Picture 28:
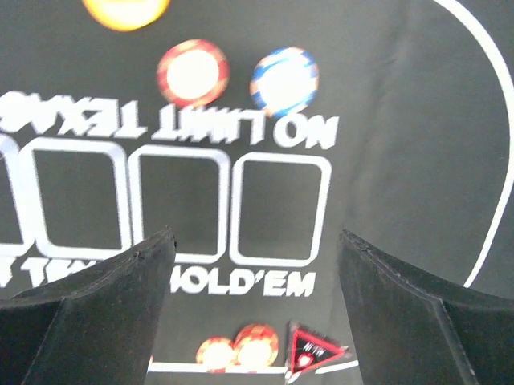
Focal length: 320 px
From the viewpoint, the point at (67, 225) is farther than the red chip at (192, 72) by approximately 2 inches.
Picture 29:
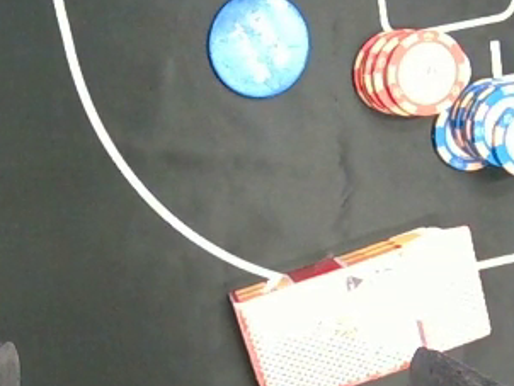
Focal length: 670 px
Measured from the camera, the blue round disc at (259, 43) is 13 inches away.
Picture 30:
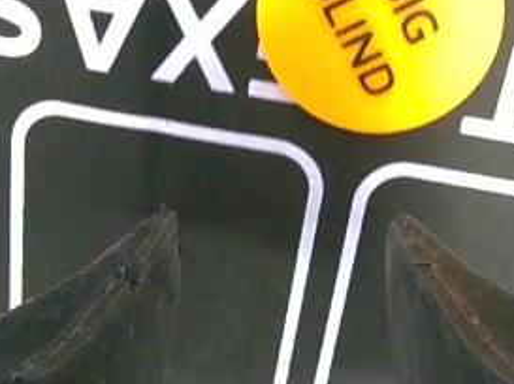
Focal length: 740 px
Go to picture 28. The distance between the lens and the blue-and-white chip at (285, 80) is 8 inches.
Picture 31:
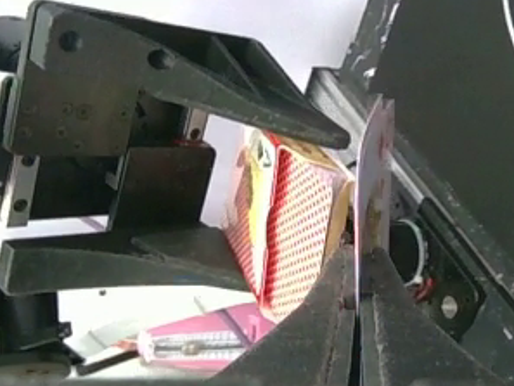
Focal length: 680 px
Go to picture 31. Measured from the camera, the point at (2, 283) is 11 inches away.
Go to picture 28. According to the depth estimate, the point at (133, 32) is 8 inches from the camera.
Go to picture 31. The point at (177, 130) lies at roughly 13 inches from the camera.
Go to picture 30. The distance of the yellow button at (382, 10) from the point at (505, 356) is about 3 inches.
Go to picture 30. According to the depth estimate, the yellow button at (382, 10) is 6 inches from the camera.
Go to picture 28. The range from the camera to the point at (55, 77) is 8 inches.
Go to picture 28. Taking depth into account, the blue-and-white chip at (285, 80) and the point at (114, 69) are 5 inches apart.
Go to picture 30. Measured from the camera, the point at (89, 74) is 6 inches away.
